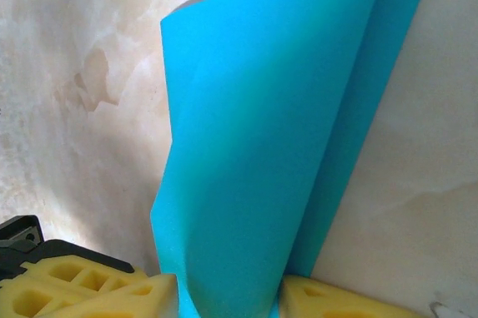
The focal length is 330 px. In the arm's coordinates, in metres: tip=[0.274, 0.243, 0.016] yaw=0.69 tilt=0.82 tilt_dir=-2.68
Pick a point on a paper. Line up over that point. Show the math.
Paper: pixel (280, 130)
Spot straight below the gripper: (231, 290)
Offset right in the picture: about 0.015 m
Offset up in the picture: about 0.048 m
Picture right, in the arm's axes = (cos(yaw), sin(yaw)) = (cos(0.69), sin(0.69)) = (0.771, 0.637)
Picture up, in the arm's axes = (-sin(yaw), cos(yaw)) = (-0.637, 0.771)
Move = offset right * picture right + offset up * picture up = 0.015 * (0.771, 0.637) + 0.048 * (-0.637, 0.771) = (-0.019, 0.047) m
Goal = tip + move = (0.274, 0.243) + (-0.019, 0.047) = (0.255, 0.290) m
Length of the move = sqrt((-0.019)^2 + 0.047^2) = 0.051 m
Lined up already (within 0.02 m)? 0.051 >= 0.02, so no
